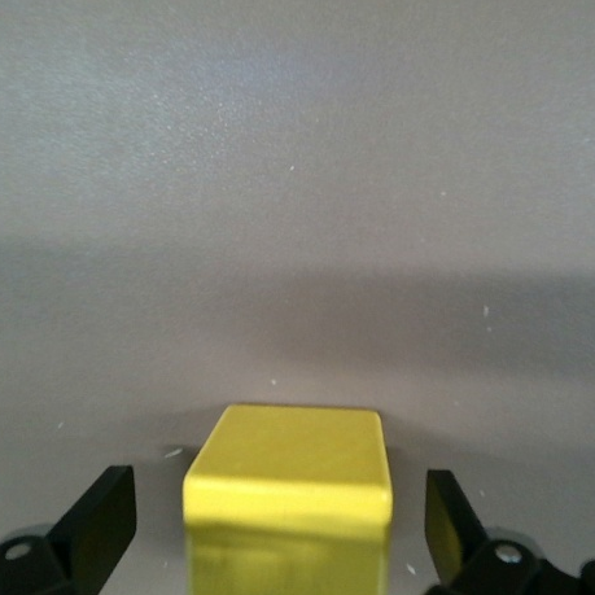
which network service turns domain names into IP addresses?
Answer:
DNS
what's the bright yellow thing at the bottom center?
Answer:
It's a yellow block with rounded edges.
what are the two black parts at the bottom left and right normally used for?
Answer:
They're normally used to grip and hold objects.
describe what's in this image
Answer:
A yellow block with rounded edges sits on a plain grey surface between two black gripper fingers.
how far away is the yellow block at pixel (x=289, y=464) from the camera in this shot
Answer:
Around 12.3 cm
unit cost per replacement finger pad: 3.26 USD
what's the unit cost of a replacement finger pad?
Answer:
It's 3.26 USD per pad.
